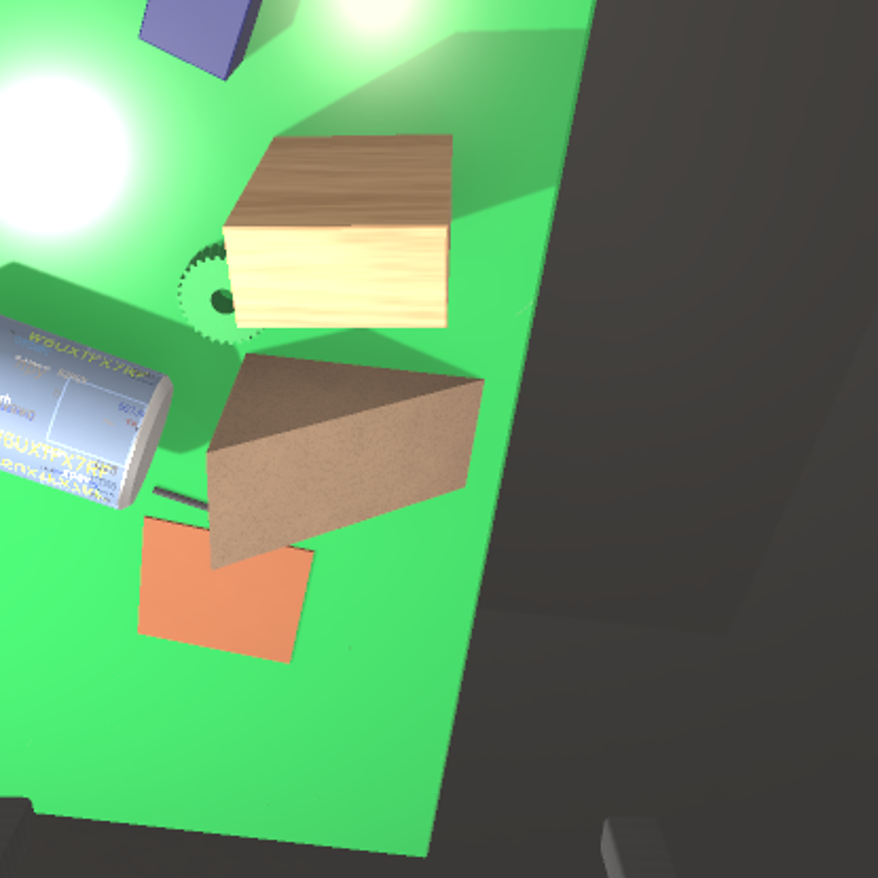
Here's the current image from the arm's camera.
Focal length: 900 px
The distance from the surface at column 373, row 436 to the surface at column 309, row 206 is 14.3 cm.
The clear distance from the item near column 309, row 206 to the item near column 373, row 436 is 7.2 cm.
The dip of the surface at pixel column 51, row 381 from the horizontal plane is 59°.
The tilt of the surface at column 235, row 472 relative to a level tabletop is 36°.
